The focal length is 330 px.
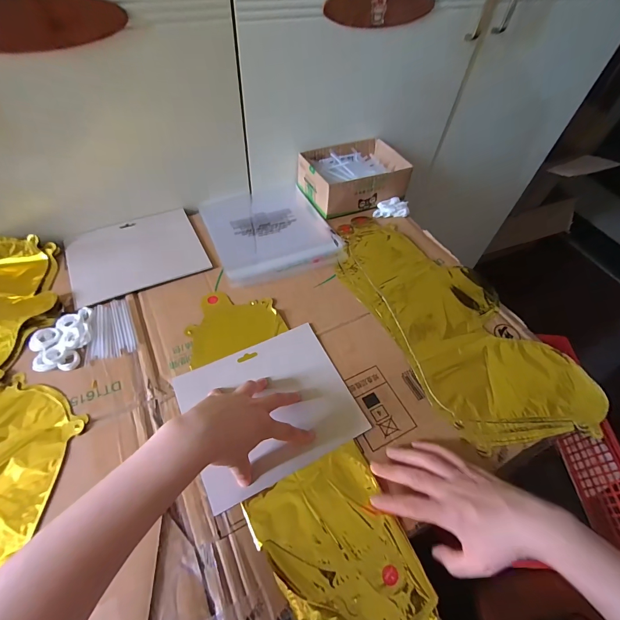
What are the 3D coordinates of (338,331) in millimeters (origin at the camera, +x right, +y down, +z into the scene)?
(40, 31, 471)

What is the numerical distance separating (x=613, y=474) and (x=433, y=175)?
1.191 m

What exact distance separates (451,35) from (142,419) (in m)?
0.795

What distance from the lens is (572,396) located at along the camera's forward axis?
17.15 inches

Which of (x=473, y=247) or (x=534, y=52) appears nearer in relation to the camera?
(x=534, y=52)

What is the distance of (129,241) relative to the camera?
57.8 centimetres

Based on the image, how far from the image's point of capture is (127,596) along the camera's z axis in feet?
0.967

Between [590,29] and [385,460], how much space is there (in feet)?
4.163

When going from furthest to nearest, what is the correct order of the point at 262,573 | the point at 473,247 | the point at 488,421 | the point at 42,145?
the point at 473,247, the point at 42,145, the point at 488,421, the point at 262,573

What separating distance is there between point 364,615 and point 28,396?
42.7 cm

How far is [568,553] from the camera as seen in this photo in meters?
0.286

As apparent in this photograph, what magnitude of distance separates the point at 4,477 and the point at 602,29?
4.951 ft

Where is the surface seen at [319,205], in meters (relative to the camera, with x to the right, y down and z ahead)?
(0.017, -0.195, 0.623)

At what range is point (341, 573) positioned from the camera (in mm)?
316

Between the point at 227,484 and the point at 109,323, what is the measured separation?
0.885ft

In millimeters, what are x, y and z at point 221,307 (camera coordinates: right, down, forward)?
(-130, -3, 488)

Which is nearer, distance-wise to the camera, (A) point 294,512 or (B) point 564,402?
(A) point 294,512

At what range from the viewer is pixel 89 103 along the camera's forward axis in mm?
507

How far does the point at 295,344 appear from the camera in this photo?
0.457 m

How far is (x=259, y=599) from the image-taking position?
0.304 metres

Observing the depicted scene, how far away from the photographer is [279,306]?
0.495m

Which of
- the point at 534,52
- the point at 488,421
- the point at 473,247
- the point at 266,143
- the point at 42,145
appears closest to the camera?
the point at 488,421

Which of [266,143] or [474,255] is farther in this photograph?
[474,255]
